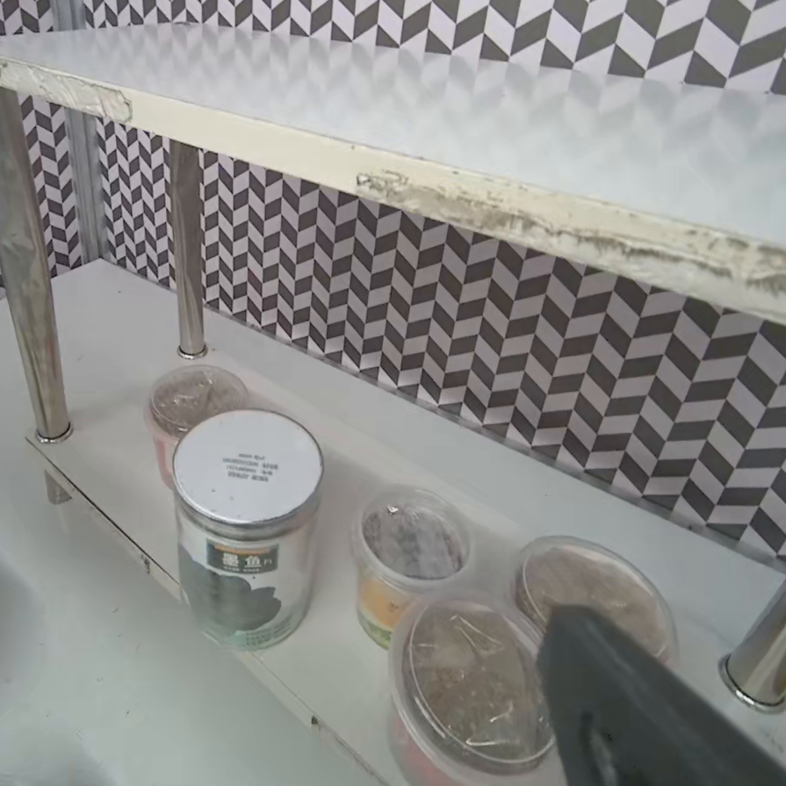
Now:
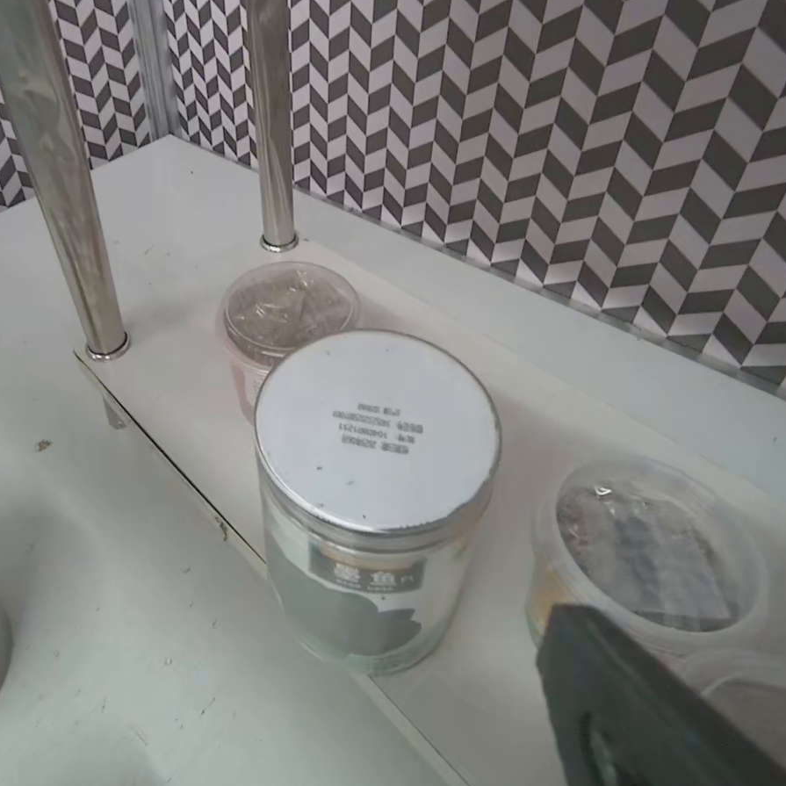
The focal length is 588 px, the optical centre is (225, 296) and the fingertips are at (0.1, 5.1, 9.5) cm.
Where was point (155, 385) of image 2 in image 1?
[94, 458]
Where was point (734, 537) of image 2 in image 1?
[460, 528]
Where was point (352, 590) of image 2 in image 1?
[234, 573]
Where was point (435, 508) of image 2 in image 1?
[282, 508]
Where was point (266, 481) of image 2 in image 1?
[179, 502]
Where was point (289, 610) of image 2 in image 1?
[194, 607]
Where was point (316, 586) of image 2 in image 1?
[212, 575]
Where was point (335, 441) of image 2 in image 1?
[224, 475]
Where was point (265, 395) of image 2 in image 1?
[179, 450]
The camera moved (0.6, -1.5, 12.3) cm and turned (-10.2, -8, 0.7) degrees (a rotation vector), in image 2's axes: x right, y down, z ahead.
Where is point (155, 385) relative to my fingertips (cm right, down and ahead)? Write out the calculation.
Match in image 1: (94, 458)
Lens distortion: small, but non-square pixels can throw off triangulation
Depth ≈ 36.0 cm
Right of the camera ≈ -4.3 cm
Down from the camera ≈ 5.1 cm
Offset = (right, down, depth) − fingertips = (-4.3, 5.1, 36.0) − (0.1, 5.1, 9.5) = (-4.4, 0.0, 26.5) cm
Would the fingertips close on that exact spot? no
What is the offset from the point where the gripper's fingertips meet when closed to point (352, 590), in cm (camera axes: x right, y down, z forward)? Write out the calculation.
Match in image 1: (234, 573)
Lens distortion: small
With the camera's turn undone = (234, 573) rotated by (10.2, 8, -0.7) degrees = (316, 456)
Parallax in y = 456 − 590 = -134 px
Pixels from centre = 456 − 296 = 160 px
Depth = (focal length × move down − pixels from centre × move ahead) ÷ parallax = (588 × (-1.5) − 160 × 12.3) ÷ (-134) = (-882 − 1968) ÷ (-134) = -2850 ÷ (-134) = 21.3 cm
Right of the camera ≈ 4.5 cm
Down from the camera ≈ 9.9 cm
Offset = (right, down, depth) − fingertips = (4.5, 9.9, 21.3) − (0.1, 5.1, 9.5) = (4.4, 4.8, 11.8) cm
Would the fingertips close on that exact spot? no
